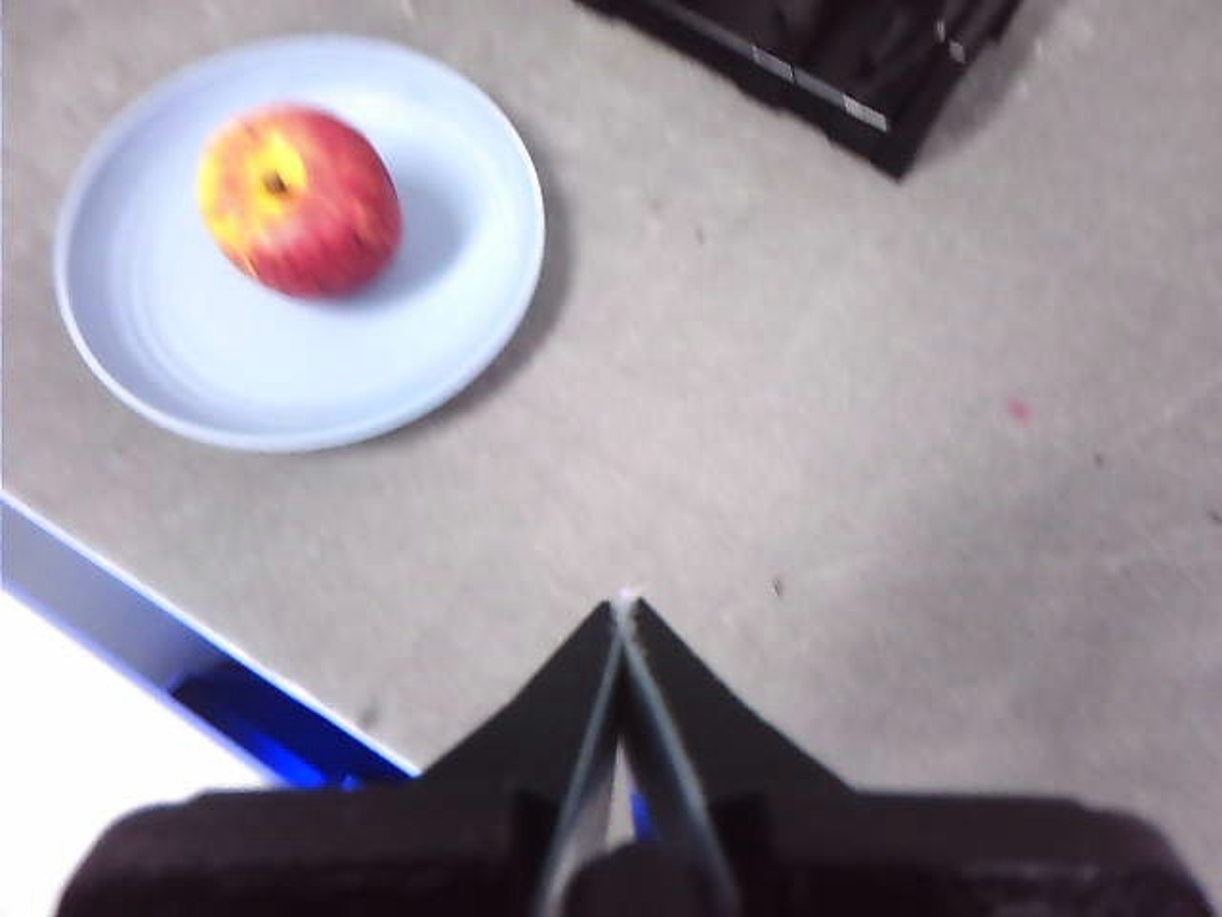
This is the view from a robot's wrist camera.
Exceeds 52 millimeters in width: the apple?
[A] No [B] Yes
Answer: B
